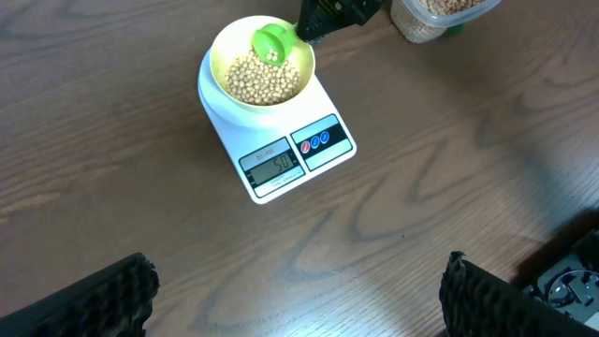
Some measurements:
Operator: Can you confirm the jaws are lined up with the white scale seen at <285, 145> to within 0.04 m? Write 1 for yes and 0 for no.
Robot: 0
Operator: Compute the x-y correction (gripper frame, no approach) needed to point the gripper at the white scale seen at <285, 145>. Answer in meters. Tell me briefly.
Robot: Shift 0.02 m left and 0.07 m down.
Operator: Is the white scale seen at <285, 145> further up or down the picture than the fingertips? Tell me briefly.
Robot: The white scale seen at <285, 145> is further up in the picture.
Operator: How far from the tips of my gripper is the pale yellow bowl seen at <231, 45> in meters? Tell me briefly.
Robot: Around 0.34 m, I'd say.
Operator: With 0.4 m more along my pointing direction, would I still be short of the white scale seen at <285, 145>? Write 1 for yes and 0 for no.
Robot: 0
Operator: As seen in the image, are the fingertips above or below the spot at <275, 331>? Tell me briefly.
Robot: The fingertips appear above the spot at <275, 331> in the image.
